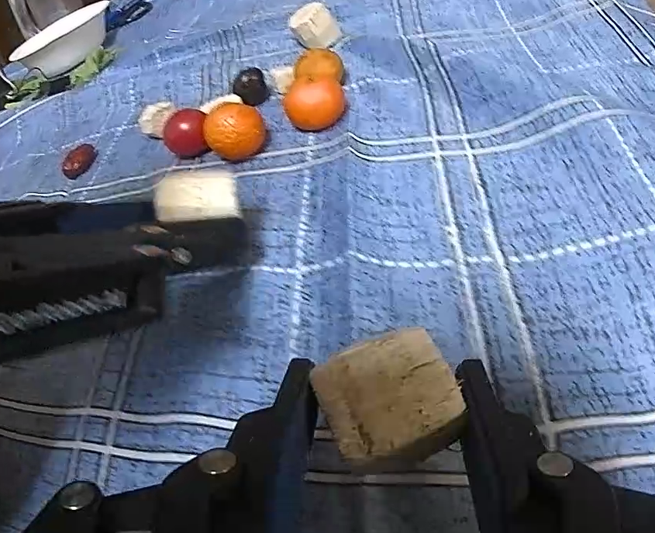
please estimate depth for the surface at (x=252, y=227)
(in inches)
The depth is 8.7 in.

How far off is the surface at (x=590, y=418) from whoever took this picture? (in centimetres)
Close to 12.2 cm.

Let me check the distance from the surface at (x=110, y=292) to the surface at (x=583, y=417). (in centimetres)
It's about 13.4 cm.

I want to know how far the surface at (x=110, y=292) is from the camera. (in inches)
Approximately 4.0 in.

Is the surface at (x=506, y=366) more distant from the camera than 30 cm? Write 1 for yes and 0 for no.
0

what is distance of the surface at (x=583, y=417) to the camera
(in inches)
Approximately 4.9 in.

